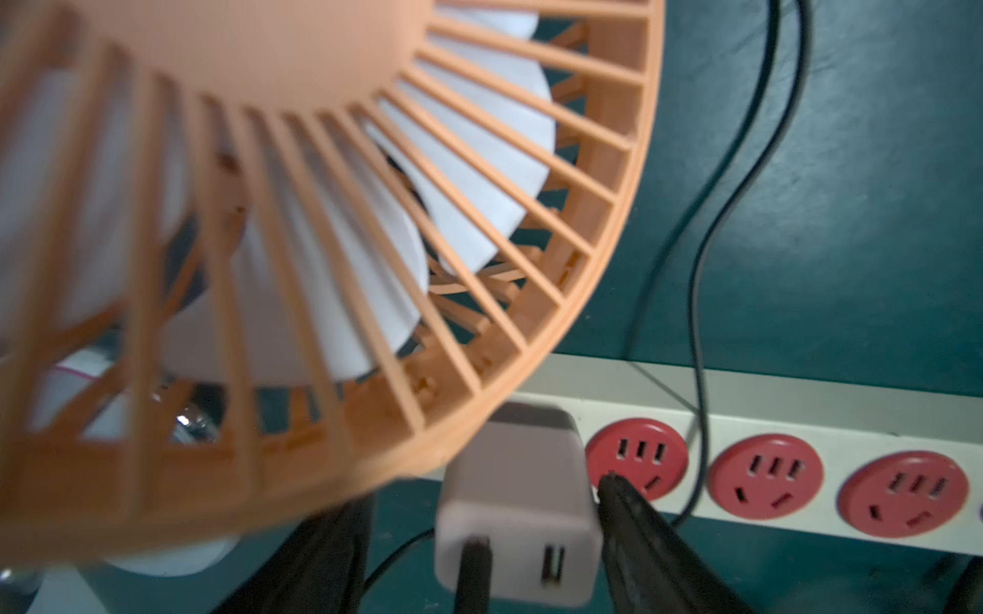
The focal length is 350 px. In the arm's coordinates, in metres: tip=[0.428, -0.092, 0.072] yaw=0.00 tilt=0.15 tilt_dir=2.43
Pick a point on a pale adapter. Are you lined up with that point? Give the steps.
Pale adapter: pixel (515, 509)
Spot straight below the gripper: (487, 492)
Error right in the picture ≈ 0.009 m
Error up in the picture ≈ 0.009 m, ignoring height (the point only appears below the landing spot because of the viewpoint)
Picture right, in the arm's axes = (cos(yaw), sin(yaw)) = (cos(0.00), sin(0.00)) = (1.000, 0.000)
Picture up, in the arm's axes = (-sin(yaw), cos(yaw)) = (0.000, 1.000)
Move = error right · picture right + error up · picture up = 0.009 · (1.000, 0.000) + 0.009 · (0.000, 1.000) = (0.009, 0.009) m
Goal = tip + move = (0.428, -0.092) + (0.009, 0.009) = (0.437, -0.083) m
Distance to move = √(0.009² + 0.009²) = 0.013 m
Lined up (within 0.02 m)? 0.013 < 0.02, so yes
